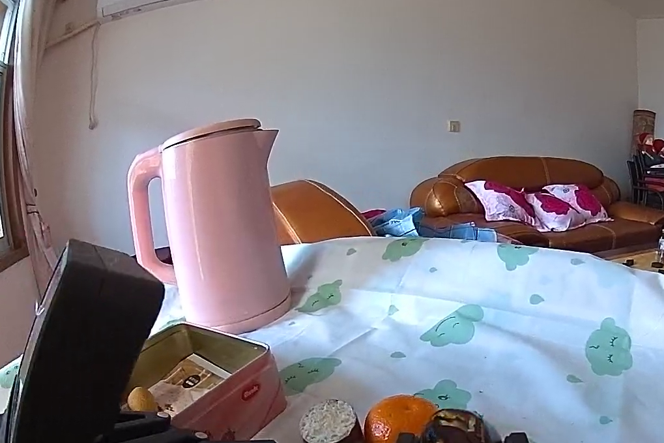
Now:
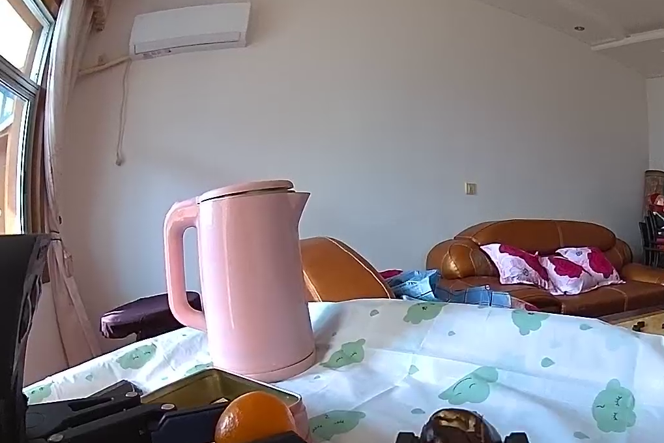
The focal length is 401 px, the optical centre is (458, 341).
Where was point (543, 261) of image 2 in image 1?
[529, 198]
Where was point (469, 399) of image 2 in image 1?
[453, 340]
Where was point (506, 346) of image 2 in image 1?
[492, 283]
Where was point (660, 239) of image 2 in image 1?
[648, 178]
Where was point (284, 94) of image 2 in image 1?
[259, 40]
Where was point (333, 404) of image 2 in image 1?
[308, 352]
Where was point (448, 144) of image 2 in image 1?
[430, 82]
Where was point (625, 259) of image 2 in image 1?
[613, 198]
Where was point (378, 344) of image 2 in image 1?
[355, 285]
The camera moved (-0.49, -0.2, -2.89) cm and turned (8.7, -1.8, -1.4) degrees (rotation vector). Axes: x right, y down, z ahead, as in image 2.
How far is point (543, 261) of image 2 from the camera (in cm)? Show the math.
Match in image 1: (529, 198)
Lens distortion: too large to triangulate
Estimated depth ≈ 272.9 cm
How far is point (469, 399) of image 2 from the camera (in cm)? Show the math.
Match in image 1: (453, 340)
Lens distortion: small
With the camera's turn undone = (453, 340) rotated by (-8.7, 1.8, 1.4) degrees = (465, 401)
Parallax in x = 465 - 469 = -4 px, too small to triangulate
Estimated depth ≈ 38.9 cm
